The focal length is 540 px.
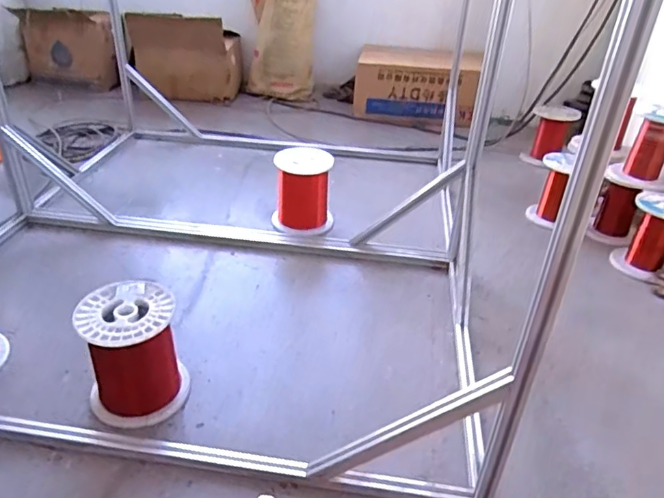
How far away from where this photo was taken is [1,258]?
153.6 centimetres

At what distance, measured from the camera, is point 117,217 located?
1.752 meters

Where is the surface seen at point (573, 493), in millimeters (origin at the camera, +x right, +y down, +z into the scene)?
(451, 458, 1021)

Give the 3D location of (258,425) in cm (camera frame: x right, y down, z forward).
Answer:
(-15.4, 37.1, 112.4)

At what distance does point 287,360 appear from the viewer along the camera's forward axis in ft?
4.249

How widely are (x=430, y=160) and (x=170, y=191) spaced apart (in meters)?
1.075

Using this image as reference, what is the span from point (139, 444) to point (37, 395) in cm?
28.9

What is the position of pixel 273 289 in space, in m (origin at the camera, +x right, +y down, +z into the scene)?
(-0.170, 0.115, 1.540)

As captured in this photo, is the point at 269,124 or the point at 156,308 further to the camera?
the point at 269,124

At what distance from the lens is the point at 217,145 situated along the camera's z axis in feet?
7.620

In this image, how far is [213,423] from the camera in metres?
1.130

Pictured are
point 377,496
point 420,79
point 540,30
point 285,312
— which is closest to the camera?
point 377,496

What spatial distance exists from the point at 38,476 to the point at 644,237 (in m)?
1.668

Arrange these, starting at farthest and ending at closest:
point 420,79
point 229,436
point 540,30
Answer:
1. point 420,79
2. point 540,30
3. point 229,436

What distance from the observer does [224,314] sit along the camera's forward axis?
1429 millimetres

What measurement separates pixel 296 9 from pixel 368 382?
213.3 cm

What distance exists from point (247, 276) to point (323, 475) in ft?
2.359

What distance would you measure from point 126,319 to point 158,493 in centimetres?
33.0

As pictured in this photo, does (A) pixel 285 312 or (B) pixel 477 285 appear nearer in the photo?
(A) pixel 285 312

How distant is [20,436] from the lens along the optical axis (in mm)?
1073

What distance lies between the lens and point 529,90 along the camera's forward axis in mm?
2352

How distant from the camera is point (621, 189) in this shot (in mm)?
1752

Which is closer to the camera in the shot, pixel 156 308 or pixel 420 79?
pixel 156 308
